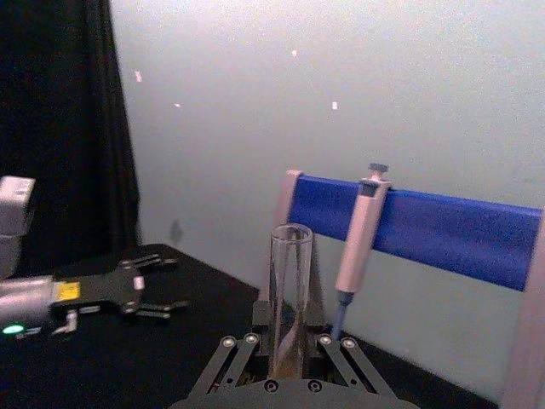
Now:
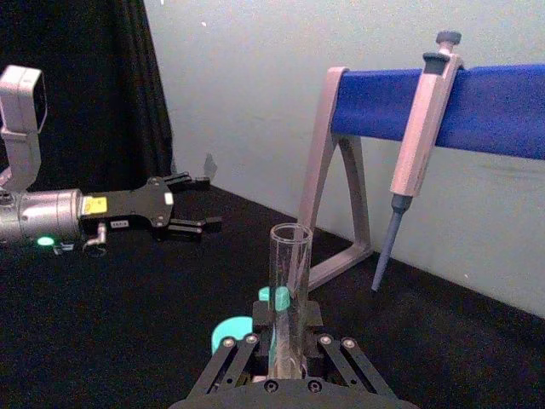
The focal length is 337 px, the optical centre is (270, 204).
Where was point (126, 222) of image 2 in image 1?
[95, 308]
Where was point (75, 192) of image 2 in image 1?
[48, 278]
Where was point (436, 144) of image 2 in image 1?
[373, 248]
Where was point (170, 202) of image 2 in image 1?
[140, 287]
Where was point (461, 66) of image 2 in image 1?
[390, 188]
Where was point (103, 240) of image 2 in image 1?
[72, 328]
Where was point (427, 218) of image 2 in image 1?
[373, 297]
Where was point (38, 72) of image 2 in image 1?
[31, 181]
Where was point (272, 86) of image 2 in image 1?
[238, 167]
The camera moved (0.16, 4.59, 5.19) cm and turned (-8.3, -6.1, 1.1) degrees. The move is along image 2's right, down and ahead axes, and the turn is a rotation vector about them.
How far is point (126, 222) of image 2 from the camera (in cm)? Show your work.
In image 1: (95, 308)
Lens distortion: small
With the camera's turn undone = (95, 308) rotated by (8.3, 6.1, -1.1) degrees = (145, 256)
Parallax in y = 256 − 222 = 34 px
Pixels from centre = 256 − 204 = 52 px
Depth = (focal length × move down − pixels from centre × move ahead) / parallax = (337 × 4.59 − 52 × 5.19) / 34 = (1546.83 − 269.88) / 34 = 1276.95 / 34 = 37.6 cm
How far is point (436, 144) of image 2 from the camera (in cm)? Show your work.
In image 1: (373, 248)
Lens distortion: small
With the camera's turn undone = (373, 248) rotated by (8.3, 6.1, -1.1) degrees = (413, 197)
Parallax in y = 197 − 144 = 53 px
Pixels from centre = 197 − 204 = -7 px
Depth = (focal length × move down − pixels from centre × move ahead) / parallax = (337 × 4.59 − (-7) × 5.19) / 53 = (1546.83 − (-36.33)) / 53 = 1583.16 / 53 = 29.9 cm
